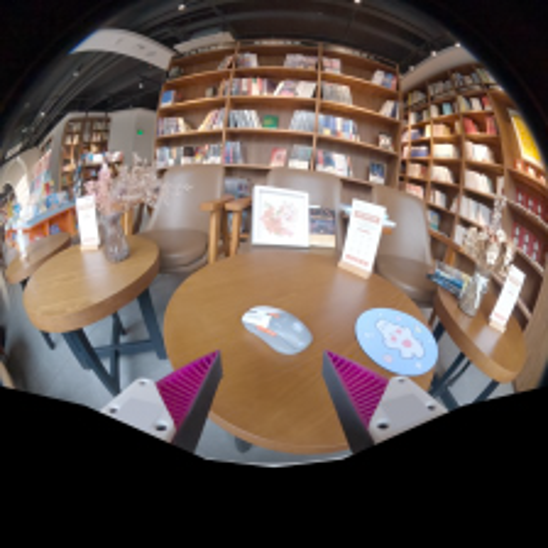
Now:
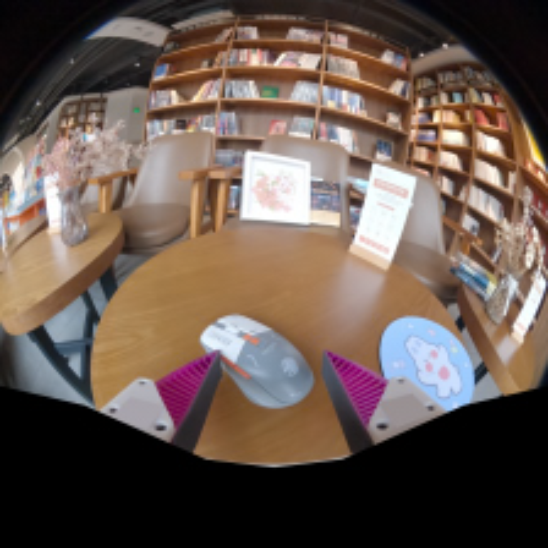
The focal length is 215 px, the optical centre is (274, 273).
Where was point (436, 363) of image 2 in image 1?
[400, 336]
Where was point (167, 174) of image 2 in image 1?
[184, 203]
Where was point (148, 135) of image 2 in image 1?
[157, 161]
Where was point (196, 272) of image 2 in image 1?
[230, 282]
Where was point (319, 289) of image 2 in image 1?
[315, 292]
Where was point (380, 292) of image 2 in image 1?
[359, 293]
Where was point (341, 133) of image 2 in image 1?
[336, 159]
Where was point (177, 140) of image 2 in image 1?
[192, 172]
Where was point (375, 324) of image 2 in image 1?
[353, 312]
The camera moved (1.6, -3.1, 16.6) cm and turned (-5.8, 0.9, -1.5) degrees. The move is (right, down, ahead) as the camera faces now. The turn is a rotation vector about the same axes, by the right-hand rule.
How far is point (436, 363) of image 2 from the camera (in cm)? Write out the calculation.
In image 1: (400, 336)
Lens distortion: too large to triangulate
Depth by eye ≈ 21.8 cm
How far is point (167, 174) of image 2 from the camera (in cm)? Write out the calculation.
In image 1: (184, 203)
Lens distortion: too large to triangulate
Depth by eye ≈ 95.1 cm
